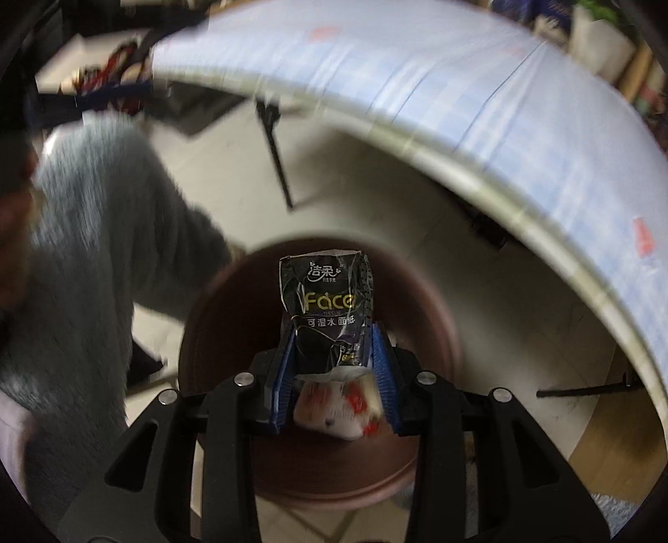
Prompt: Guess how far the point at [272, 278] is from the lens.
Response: 0.266 m from the camera.

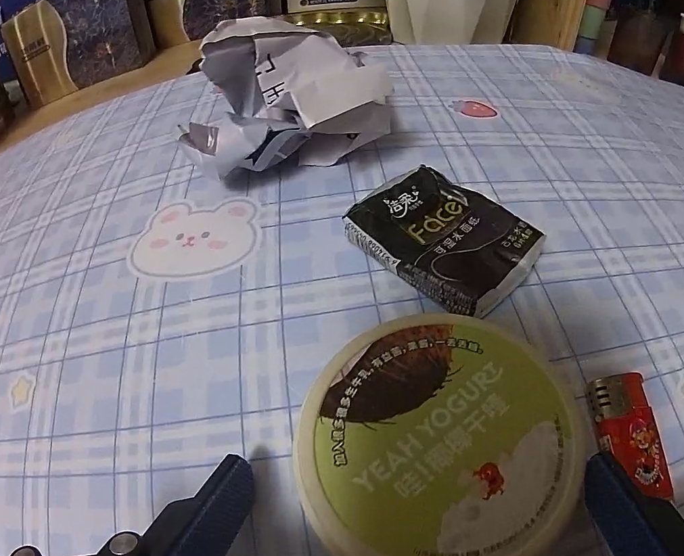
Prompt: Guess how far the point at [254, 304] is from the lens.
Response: 0.158 m from the camera.

